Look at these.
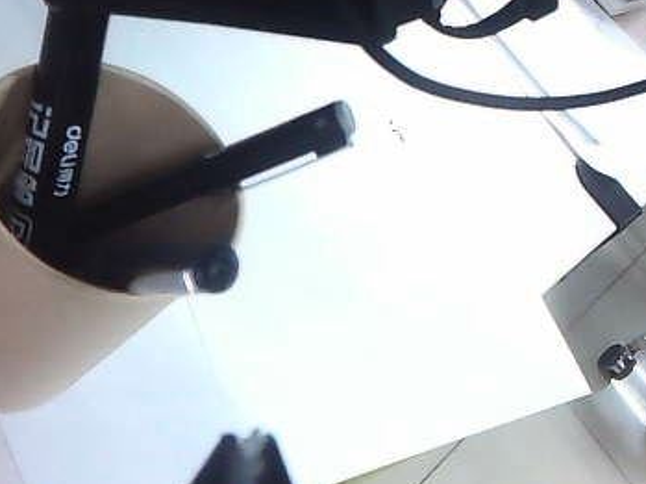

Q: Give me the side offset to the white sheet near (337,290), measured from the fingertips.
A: Right by 0.9 centimeters.
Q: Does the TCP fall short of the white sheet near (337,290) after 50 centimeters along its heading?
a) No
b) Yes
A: a)
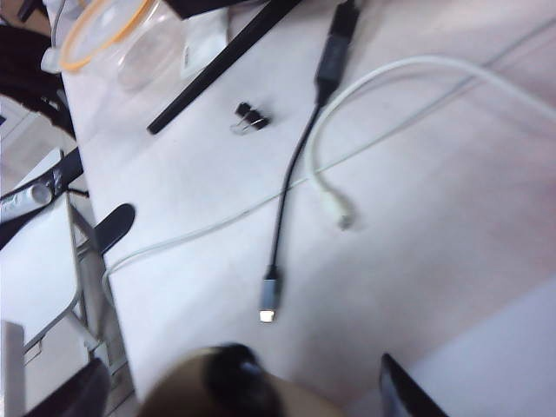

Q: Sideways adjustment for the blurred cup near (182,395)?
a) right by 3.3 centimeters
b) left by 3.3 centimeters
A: b)
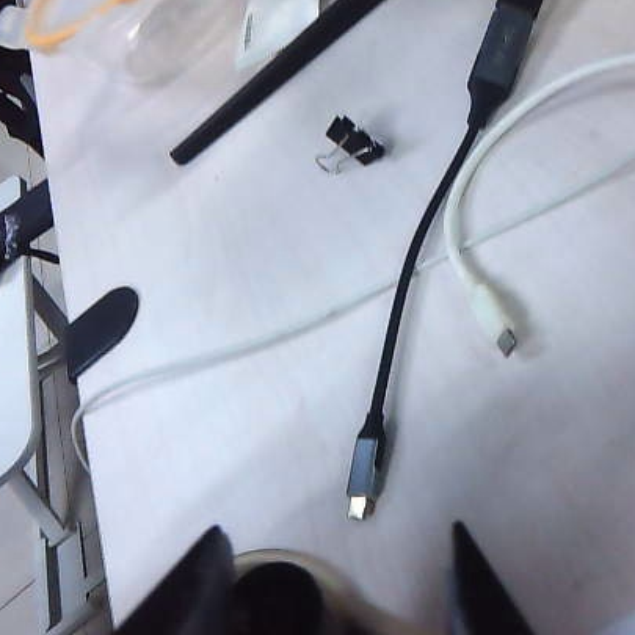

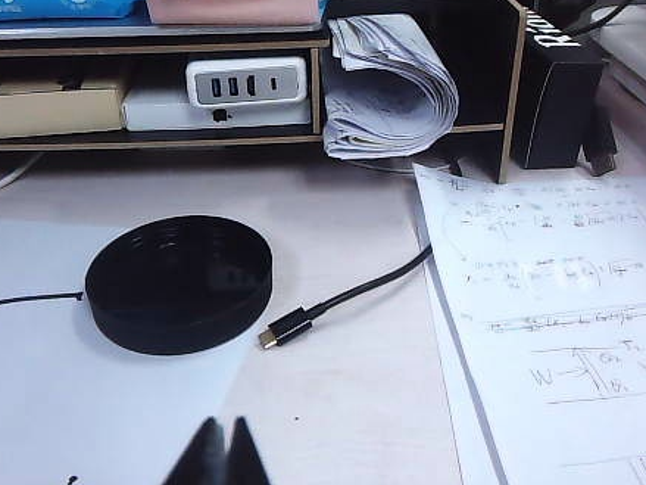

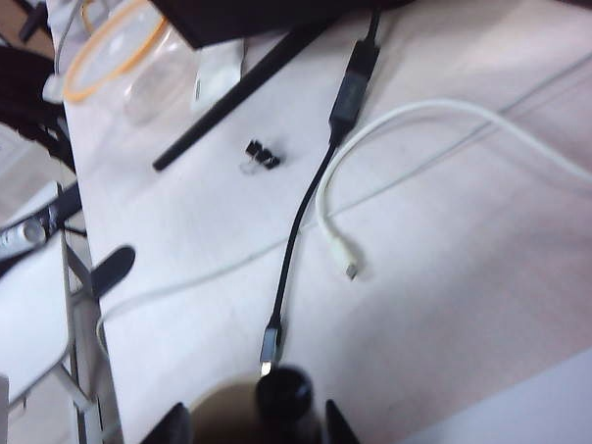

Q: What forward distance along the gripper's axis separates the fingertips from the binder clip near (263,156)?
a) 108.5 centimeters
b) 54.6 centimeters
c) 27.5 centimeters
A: c)
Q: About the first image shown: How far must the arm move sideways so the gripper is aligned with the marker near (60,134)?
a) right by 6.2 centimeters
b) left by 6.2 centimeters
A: b)
